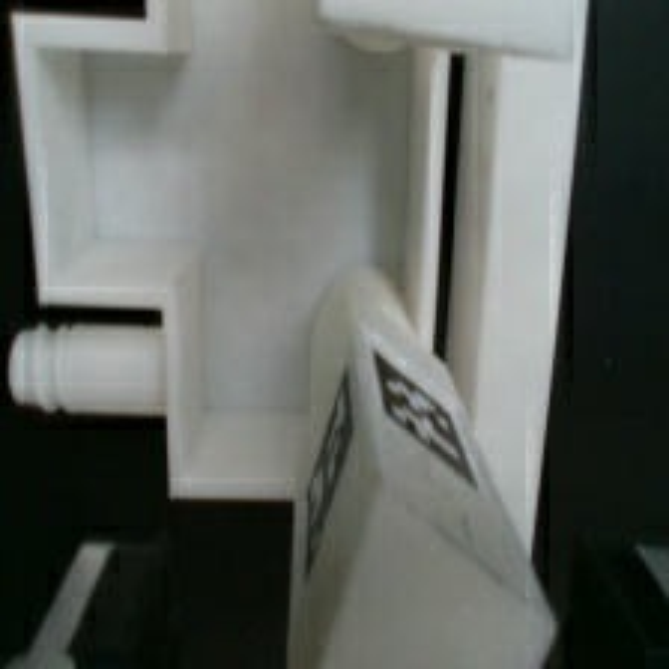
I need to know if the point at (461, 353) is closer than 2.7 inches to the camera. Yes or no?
No

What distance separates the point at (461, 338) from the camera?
5.6 inches

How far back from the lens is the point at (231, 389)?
6.1 inches

